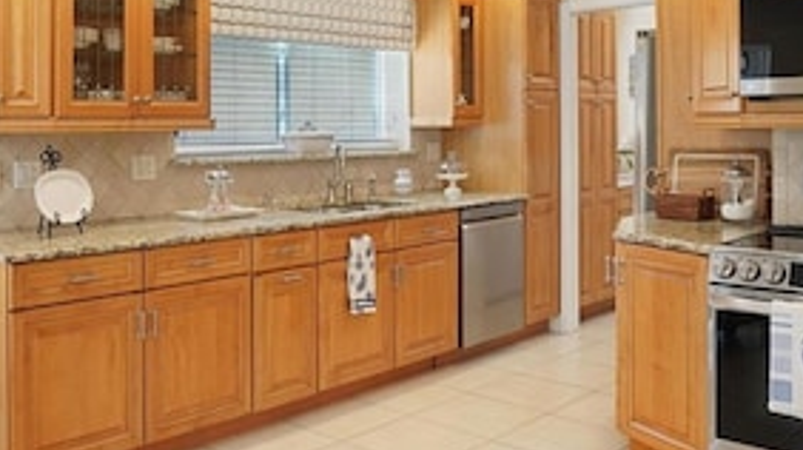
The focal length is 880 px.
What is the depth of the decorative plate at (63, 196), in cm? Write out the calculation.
Edges: (33, 196), (94, 196)
Real size ≈ 27.2 cm
Apparent size = 94 - 33 = 61 px
Depth = focal length * real size / apparent size = 880 * 27.2 / 61 = 392.4 cm
